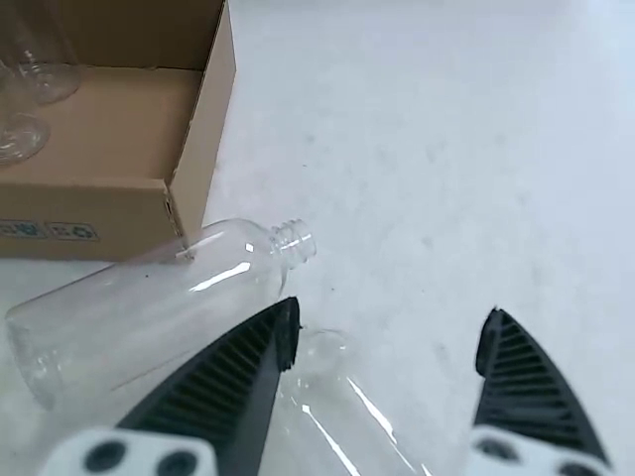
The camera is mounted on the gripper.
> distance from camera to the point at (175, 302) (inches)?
7.7 in.
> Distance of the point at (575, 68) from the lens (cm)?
30.3 cm.
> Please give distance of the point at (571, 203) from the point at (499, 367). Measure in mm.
173 mm.
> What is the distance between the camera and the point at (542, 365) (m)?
0.099 m.
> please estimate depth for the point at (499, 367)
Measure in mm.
100 mm.
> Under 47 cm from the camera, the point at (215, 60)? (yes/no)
Yes.
